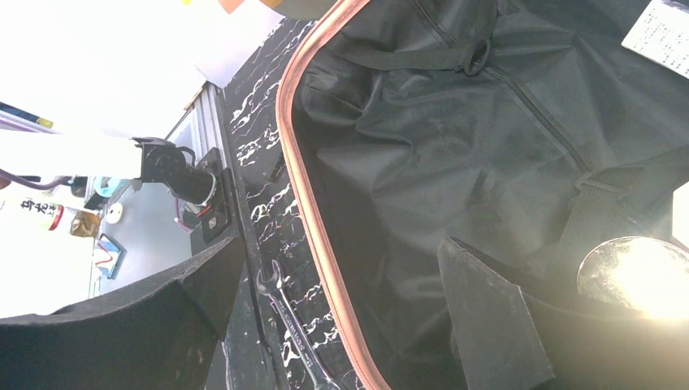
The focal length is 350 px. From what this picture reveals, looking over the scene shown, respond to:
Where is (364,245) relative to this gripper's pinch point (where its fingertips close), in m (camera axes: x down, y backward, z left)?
(0.027, -0.194, -0.020)

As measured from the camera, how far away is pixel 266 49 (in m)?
0.711

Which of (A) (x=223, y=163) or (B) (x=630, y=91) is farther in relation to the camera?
(A) (x=223, y=163)

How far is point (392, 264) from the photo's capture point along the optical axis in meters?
0.334

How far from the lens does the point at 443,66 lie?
0.390m

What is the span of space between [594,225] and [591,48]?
0.153 meters

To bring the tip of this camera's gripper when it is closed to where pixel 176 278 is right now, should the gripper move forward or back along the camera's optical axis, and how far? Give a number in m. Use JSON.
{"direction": "back", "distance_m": 0.054}

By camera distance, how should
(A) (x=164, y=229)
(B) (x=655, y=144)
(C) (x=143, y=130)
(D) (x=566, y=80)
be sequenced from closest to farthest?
(B) (x=655, y=144)
(D) (x=566, y=80)
(A) (x=164, y=229)
(C) (x=143, y=130)

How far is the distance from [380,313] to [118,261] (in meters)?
0.803

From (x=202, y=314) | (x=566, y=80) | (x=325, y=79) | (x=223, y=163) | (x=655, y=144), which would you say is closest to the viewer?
(x=202, y=314)

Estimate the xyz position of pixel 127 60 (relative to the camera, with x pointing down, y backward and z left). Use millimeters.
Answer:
(-292, -737, 460)

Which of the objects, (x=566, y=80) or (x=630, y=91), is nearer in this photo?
(x=630, y=91)

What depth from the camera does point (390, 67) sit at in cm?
42.6

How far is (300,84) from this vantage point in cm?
42.1

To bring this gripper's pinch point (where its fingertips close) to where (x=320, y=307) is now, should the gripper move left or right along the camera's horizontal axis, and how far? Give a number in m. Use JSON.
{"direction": "left", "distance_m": 0.027}

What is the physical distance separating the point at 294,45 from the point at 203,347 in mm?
633

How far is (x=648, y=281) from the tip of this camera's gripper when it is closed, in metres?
0.170

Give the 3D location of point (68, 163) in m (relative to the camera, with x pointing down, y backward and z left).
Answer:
(-0.048, -0.479, 0.381)

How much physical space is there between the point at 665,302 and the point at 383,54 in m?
0.358

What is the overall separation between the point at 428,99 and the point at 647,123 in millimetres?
187

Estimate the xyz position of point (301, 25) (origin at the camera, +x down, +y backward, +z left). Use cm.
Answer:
(-32.3, -65.4, 8.3)

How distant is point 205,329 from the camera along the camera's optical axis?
0.356ft

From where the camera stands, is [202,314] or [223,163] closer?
[202,314]

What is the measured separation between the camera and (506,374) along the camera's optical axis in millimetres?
88

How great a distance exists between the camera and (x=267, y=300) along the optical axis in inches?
18.86

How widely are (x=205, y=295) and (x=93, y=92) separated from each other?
868 mm

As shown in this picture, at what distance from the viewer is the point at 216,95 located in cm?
79.2
